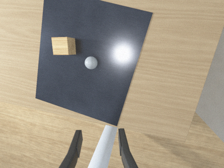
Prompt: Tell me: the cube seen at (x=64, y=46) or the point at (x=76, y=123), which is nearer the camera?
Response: the cube seen at (x=64, y=46)

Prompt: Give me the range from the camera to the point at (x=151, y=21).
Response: ~36.8 cm

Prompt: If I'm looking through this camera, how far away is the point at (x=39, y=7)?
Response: ~41.9 cm

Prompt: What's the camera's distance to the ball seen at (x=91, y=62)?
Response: ~39.1 cm

